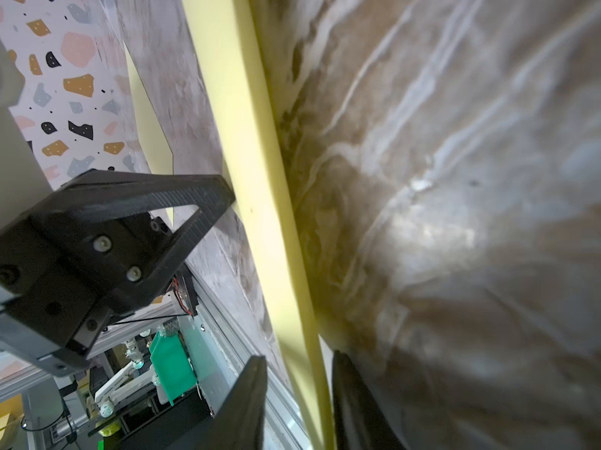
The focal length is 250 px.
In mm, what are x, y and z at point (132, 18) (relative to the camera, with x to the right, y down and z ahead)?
(-140, -161, 208)

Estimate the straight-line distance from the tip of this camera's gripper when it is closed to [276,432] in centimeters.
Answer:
14.7

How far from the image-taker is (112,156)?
58.3 cm

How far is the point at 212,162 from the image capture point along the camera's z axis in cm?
15.2

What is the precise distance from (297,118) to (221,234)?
121 mm

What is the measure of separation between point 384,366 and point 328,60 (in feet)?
0.28

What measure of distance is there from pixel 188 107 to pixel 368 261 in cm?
14.8

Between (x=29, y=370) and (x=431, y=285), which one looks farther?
(x=29, y=370)

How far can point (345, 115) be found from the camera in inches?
2.58

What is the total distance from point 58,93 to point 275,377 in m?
0.68

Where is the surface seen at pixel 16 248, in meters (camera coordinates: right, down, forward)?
(-0.115, 0.009, 0.102)

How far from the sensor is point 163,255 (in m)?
0.14

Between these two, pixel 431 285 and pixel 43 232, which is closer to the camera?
pixel 431 285

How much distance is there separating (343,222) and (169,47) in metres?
0.16

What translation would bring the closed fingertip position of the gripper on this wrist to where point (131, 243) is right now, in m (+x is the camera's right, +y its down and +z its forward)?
(-0.092, -0.041, 0.041)

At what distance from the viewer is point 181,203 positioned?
0.418 feet

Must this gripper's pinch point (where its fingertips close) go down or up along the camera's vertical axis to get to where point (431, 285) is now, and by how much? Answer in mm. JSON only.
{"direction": "up", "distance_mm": 37}

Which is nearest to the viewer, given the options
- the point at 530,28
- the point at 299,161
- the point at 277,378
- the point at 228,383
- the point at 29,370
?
the point at 530,28

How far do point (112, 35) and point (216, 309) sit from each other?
1.101 feet

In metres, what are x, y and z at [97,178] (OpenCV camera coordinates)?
(-0.107, -0.023, 0.132)

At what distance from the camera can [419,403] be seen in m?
0.07

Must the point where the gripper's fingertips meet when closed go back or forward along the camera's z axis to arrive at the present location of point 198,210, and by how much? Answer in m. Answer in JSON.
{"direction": "forward", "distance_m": 0.040}

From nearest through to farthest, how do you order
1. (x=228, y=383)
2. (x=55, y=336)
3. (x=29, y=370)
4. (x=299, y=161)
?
(x=299, y=161) → (x=55, y=336) → (x=228, y=383) → (x=29, y=370)

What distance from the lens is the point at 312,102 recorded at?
0.07m

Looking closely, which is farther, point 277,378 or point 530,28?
point 277,378

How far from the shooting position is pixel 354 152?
0.218 ft

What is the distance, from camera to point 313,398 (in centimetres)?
9.0
